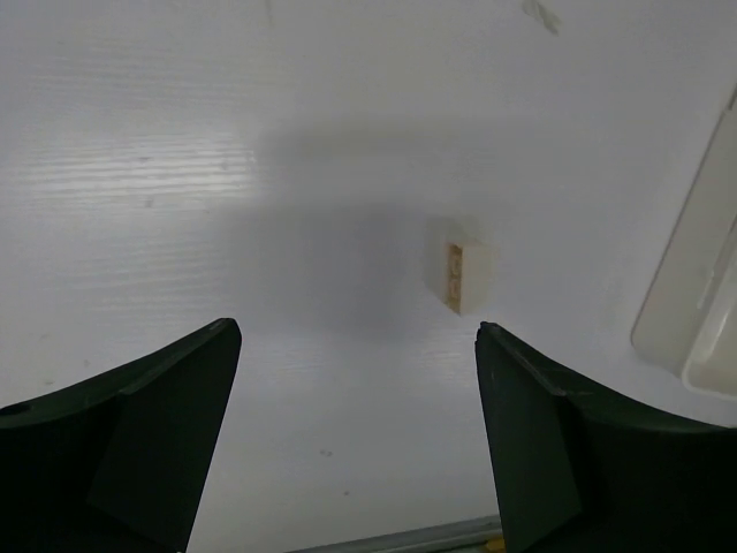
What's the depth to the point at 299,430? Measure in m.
0.328 meters
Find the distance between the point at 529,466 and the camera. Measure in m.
0.092 meters
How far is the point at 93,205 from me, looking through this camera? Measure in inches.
10.7 inches
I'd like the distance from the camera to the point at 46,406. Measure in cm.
7.7 centimeters
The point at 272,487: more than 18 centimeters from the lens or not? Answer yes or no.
Yes
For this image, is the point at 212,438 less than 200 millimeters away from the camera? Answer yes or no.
Yes
